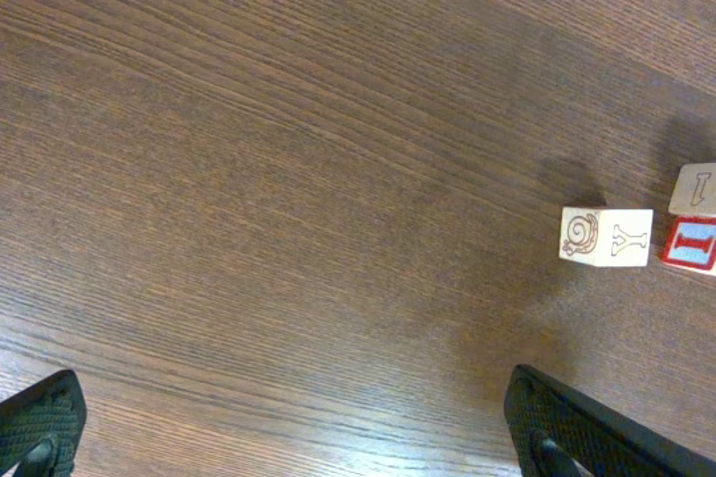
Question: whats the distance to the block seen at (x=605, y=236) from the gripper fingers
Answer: Around 21 cm.

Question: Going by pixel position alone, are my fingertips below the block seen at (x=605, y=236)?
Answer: Yes.

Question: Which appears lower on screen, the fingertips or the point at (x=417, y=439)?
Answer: The point at (x=417, y=439).

